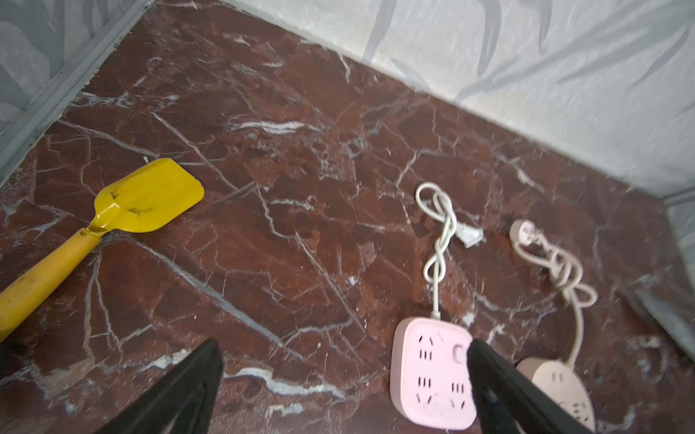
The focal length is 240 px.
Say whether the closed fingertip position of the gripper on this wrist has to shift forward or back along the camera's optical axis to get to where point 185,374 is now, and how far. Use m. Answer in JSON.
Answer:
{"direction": "back", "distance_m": 0.019}

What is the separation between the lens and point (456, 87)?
0.490 m

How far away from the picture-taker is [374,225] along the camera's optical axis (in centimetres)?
34.4

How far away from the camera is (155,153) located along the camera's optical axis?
293 mm

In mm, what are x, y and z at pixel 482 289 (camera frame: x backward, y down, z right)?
(-361, 101, 202)

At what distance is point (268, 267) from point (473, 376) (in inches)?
9.48

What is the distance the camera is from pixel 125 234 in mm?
257

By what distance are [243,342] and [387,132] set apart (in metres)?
0.345

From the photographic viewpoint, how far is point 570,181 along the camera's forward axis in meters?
0.508

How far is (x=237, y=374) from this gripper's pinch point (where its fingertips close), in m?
0.211

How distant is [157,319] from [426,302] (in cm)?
30.8

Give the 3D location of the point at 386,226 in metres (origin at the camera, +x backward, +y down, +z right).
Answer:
(-0.349, 0.013, 0.057)

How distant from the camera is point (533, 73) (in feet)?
1.453

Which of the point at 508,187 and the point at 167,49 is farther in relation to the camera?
the point at 508,187

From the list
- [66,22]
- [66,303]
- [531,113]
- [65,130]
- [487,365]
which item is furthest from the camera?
[531,113]

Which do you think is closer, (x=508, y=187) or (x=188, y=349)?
(x=188, y=349)

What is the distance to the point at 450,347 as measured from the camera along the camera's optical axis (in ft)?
0.936

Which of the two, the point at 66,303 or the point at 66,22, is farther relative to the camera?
the point at 66,22

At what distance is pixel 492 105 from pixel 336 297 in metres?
0.489

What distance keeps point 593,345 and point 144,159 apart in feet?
2.248

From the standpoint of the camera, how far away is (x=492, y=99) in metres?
0.496

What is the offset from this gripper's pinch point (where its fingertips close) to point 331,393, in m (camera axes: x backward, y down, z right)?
(-0.169, 0.128, -0.015)

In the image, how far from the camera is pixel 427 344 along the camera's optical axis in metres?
0.279

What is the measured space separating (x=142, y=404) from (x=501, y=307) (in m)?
0.417

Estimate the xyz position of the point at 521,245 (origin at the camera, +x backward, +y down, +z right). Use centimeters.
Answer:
(-41.1, 4.6, 29.6)

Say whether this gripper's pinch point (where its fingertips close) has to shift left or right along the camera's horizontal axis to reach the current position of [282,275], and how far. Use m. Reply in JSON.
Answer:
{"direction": "left", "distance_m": 0.074}

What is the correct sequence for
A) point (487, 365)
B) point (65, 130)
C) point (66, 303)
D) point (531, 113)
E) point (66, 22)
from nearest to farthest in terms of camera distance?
point (487, 365) → point (66, 303) → point (65, 130) → point (66, 22) → point (531, 113)
